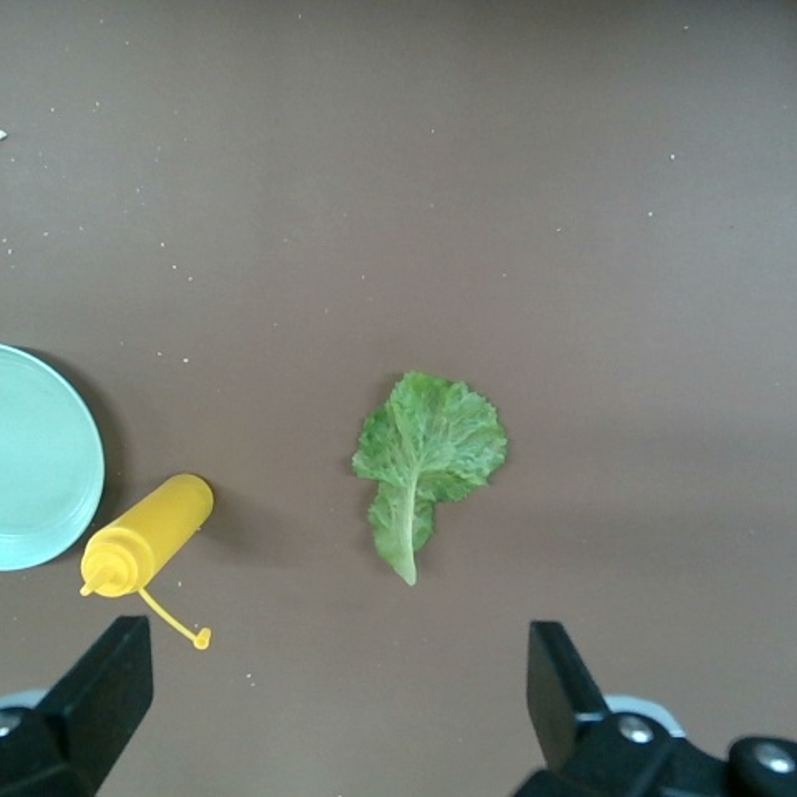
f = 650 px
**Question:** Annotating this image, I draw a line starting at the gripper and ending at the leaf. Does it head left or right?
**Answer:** right

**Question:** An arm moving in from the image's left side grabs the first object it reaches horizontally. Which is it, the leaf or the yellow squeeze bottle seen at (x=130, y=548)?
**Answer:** the yellow squeeze bottle

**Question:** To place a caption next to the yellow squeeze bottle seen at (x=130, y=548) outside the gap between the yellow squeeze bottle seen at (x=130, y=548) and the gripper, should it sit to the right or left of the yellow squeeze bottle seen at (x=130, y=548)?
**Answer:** left

